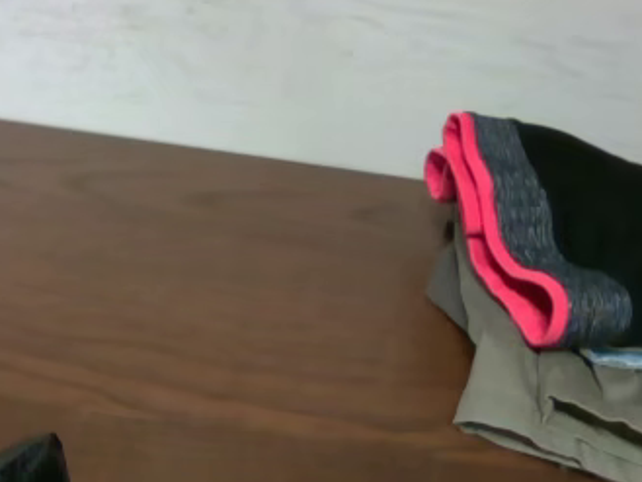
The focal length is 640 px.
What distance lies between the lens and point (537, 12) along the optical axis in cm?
53.4

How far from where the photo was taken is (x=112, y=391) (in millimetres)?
341

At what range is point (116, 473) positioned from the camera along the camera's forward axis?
29.6 cm

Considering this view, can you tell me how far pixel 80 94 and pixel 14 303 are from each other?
0.291 metres

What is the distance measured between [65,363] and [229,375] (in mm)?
88

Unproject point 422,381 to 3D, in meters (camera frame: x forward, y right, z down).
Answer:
(0.367, 0.060, 0.083)

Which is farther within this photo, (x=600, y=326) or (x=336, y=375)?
(x=336, y=375)

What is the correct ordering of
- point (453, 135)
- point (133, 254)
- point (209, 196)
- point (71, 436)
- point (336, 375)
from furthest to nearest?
point (209, 196), point (133, 254), point (453, 135), point (336, 375), point (71, 436)

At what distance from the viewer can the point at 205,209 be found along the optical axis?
0.525 m

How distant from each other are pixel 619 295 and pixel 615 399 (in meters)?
0.054

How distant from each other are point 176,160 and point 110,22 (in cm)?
13.4

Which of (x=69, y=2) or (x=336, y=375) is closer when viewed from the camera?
(x=336, y=375)

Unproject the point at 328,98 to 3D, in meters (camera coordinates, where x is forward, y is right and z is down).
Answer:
(0.596, 0.009, -0.132)

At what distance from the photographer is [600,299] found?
12.54 inches

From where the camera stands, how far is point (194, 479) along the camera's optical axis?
0.296 meters

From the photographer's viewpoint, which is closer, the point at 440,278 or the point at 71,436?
the point at 71,436

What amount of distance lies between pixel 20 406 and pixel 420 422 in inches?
8.04

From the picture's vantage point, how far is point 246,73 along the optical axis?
0.595 m

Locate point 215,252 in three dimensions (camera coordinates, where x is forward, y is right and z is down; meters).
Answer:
(0.470, -0.075, 0.009)

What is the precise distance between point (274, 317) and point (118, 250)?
0.427 ft

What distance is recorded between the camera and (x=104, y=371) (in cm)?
35.3

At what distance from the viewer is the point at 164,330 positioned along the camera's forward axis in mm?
389

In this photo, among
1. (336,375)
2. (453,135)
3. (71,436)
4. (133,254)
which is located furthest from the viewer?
(133,254)
